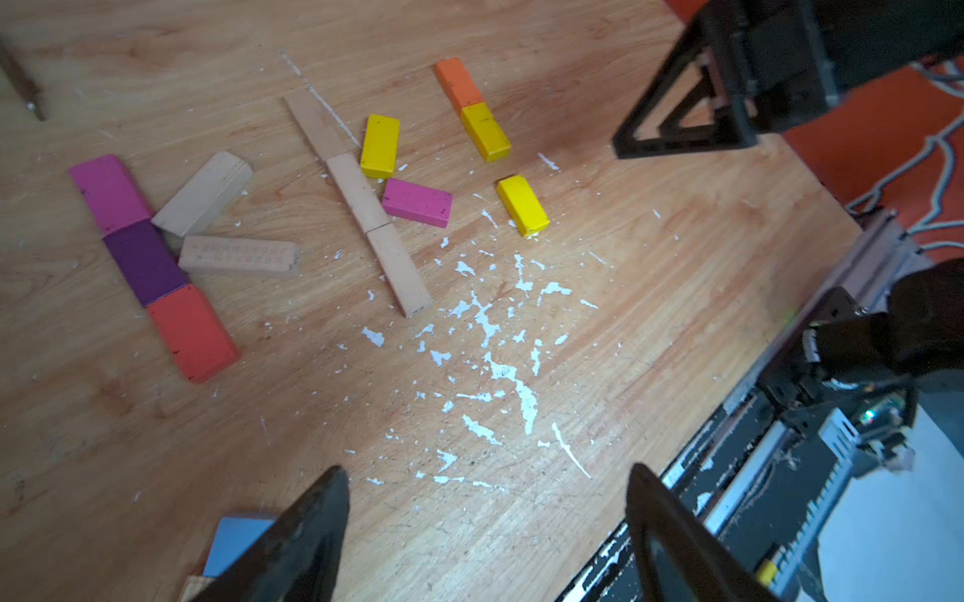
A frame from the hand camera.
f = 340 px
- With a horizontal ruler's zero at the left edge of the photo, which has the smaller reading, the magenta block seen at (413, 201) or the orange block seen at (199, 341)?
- the orange block
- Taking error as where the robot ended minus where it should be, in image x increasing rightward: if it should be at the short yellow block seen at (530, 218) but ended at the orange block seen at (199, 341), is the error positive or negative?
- negative
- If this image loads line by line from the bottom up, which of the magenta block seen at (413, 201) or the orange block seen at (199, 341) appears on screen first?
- the orange block
